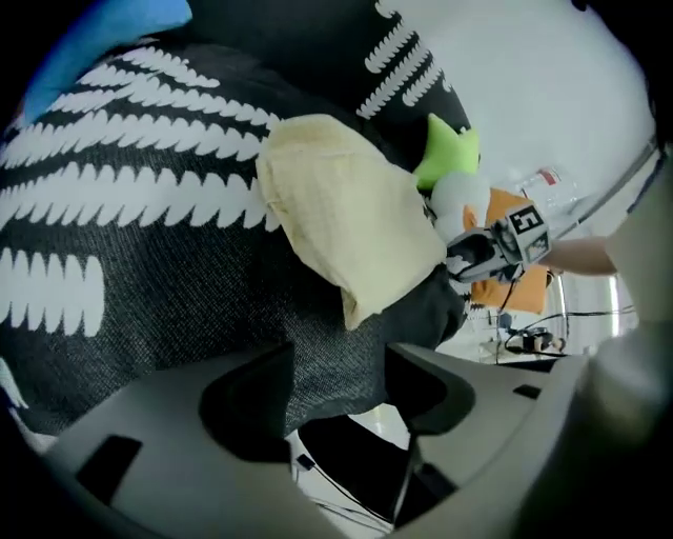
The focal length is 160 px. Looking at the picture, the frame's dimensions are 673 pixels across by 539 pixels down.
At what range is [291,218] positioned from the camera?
0.124 m

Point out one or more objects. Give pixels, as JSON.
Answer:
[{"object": "shorts", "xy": [347, 221]}]

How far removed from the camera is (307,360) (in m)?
0.116

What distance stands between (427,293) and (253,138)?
1.076 feet

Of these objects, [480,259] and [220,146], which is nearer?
[220,146]

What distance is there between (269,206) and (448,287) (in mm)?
385

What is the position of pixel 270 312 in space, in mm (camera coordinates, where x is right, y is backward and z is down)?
(-48, -104, 30)

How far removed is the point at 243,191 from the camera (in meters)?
0.107

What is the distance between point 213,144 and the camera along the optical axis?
3.69 inches

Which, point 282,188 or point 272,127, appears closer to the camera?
point 282,188

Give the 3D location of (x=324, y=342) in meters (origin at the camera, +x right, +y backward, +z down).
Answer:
(-0.012, -0.129, 0.064)

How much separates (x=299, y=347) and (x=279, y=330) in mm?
23

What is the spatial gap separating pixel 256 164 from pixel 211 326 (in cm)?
13.4

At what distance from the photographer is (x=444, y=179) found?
340 mm

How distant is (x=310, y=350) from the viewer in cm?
12.0

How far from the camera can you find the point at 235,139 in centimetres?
10.8

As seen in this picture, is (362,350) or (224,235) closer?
(224,235)

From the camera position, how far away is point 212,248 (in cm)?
8.6
